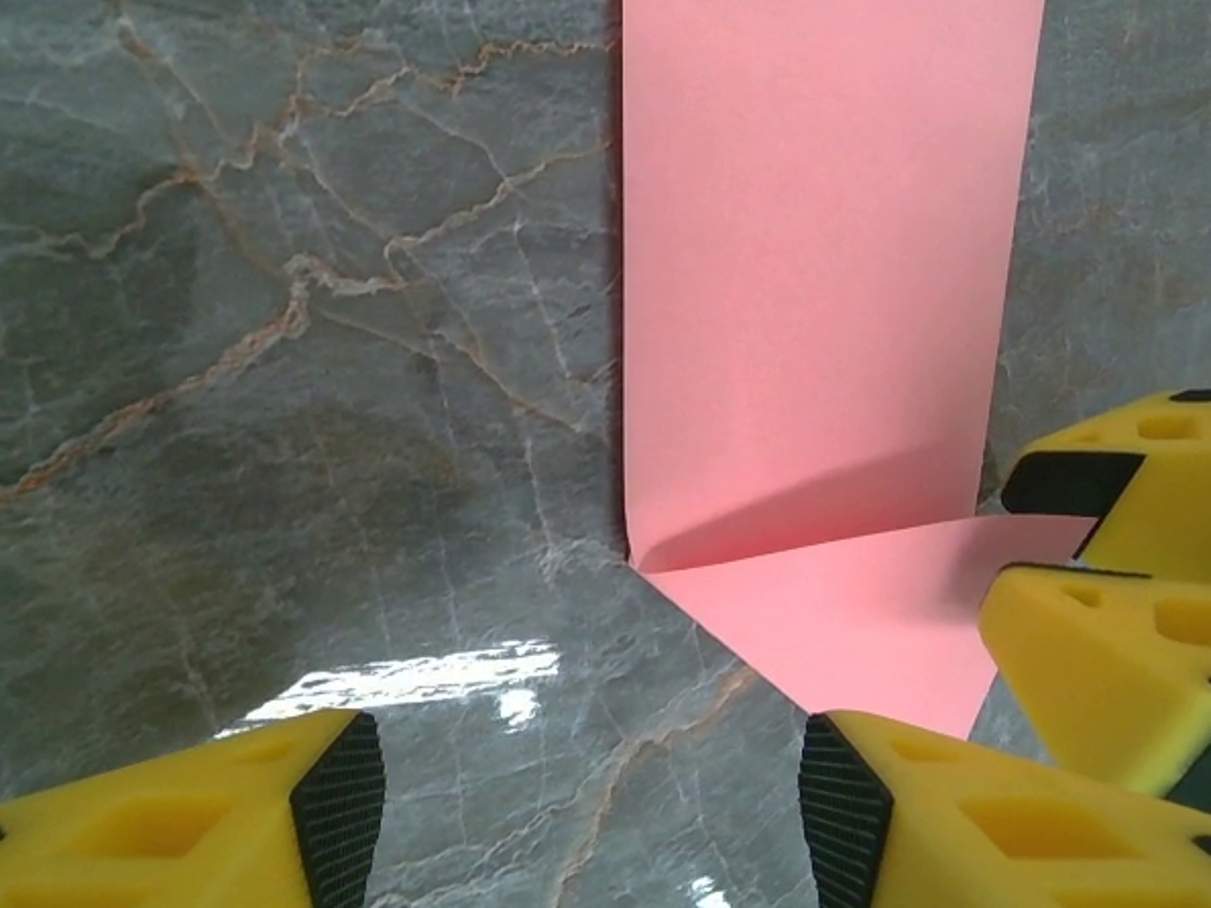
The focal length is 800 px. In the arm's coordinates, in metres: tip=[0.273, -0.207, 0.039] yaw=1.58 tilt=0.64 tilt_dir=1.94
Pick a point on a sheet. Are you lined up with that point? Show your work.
Sheet: pixel (819, 265)
Going straight down, the gripper lands at: (474, 648)
Offset right in the picture ≈ 0.069 m
Offset up in the picture ≈ 0.053 m
Picture right, in the arm's axes = (cos(yaw), sin(yaw)) = (cos(1.58), sin(1.58)) = (-0.009, 1.000)
Picture up, in the arm's axes = (-sin(yaw), cos(yaw)) = (-1.000, -0.009)
Move = offset right * picture right + offset up * picture up = 0.069 * (-0.009, 1.000) + 0.053 * (-1.000, -0.009) = (-0.054, 0.069) m
Target = tip + move = (0.273, -0.207) + (-0.054, 0.069) = (0.219, -0.138) m
Distance to move = sqrt((-0.054)^2 + 0.069^2) = 0.088 m
Lined up (within 0.02 m)? 0.088 >= 0.02, so no
